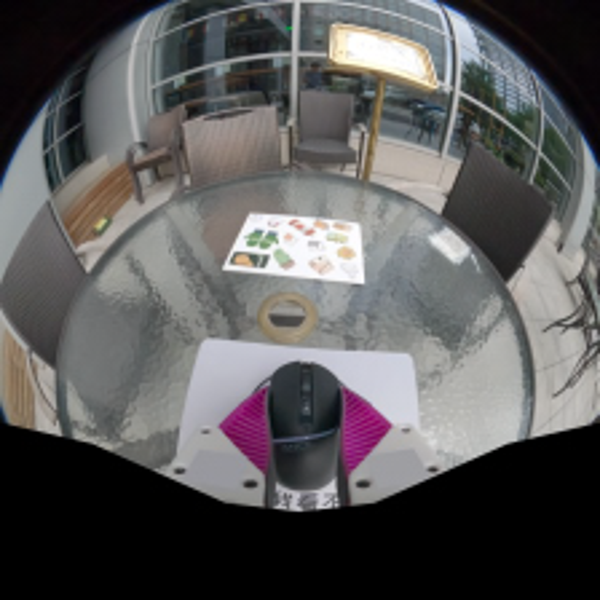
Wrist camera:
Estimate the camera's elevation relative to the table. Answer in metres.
approx. 0.260 m
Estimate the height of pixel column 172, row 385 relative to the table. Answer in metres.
approx. 0.000 m
